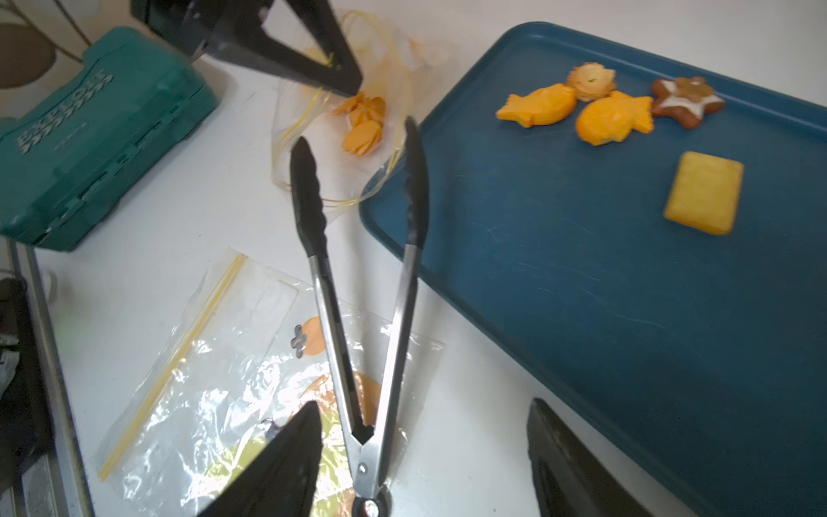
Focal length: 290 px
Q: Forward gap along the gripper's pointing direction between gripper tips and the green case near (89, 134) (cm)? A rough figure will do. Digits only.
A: 27
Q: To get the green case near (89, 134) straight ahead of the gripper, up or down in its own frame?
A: up
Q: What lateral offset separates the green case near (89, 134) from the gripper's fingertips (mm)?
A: left 357
